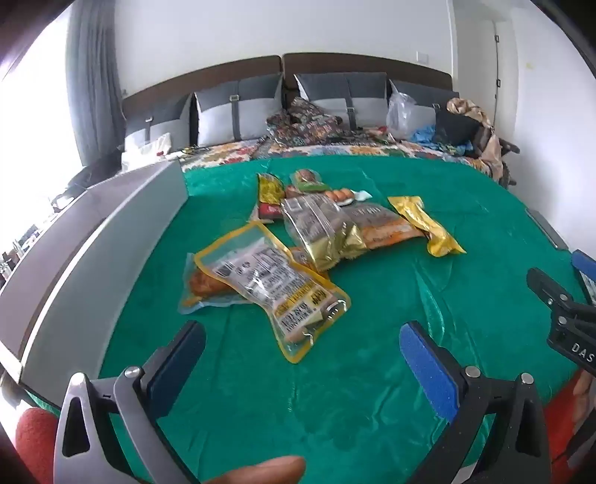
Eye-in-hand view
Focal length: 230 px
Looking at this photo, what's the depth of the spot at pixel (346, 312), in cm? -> 23.1 cm.
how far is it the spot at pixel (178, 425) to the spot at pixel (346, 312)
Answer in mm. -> 201 mm.
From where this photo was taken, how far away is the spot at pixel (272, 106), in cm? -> 115.3 cm.
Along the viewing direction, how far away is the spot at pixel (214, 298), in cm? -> 24.8 cm.
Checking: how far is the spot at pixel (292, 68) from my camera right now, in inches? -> 44.0 in.
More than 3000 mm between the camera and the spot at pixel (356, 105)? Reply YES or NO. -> NO.
